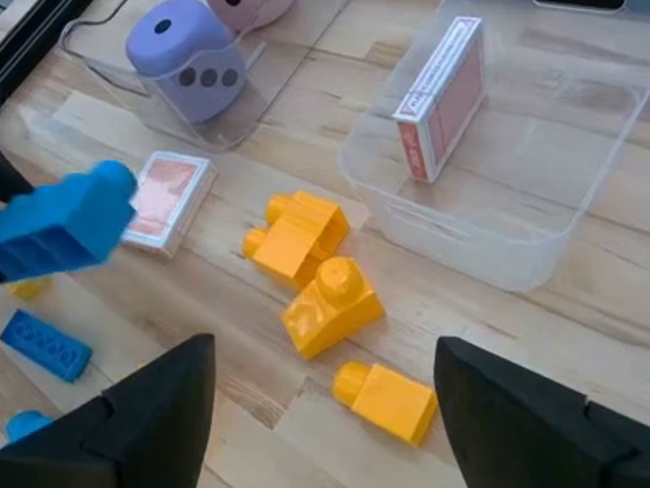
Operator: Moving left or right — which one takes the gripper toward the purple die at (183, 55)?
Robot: left
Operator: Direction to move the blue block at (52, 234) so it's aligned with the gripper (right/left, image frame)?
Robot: right
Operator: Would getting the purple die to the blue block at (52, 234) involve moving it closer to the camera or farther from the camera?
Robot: closer
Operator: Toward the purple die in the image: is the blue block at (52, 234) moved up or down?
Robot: up
